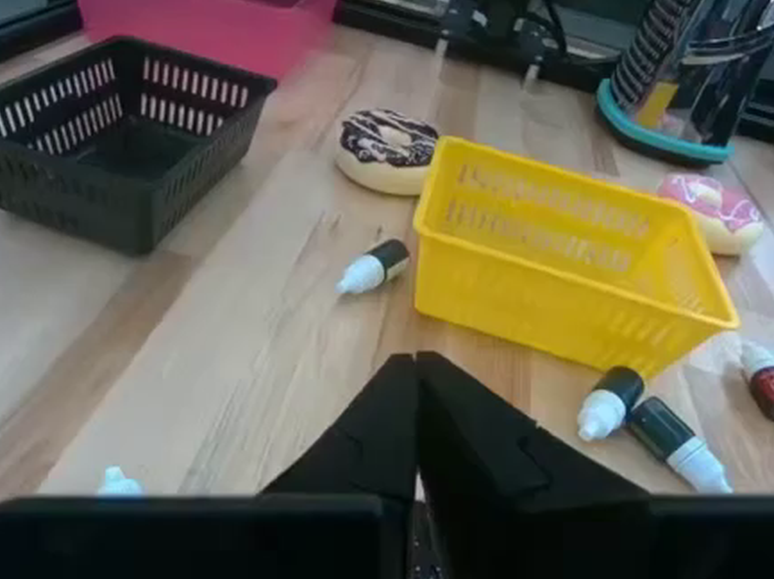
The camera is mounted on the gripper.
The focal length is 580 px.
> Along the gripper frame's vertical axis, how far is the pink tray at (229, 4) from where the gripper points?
up: 102 mm
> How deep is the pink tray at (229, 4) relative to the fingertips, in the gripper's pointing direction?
394 mm
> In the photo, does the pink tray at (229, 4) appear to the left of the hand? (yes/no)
yes
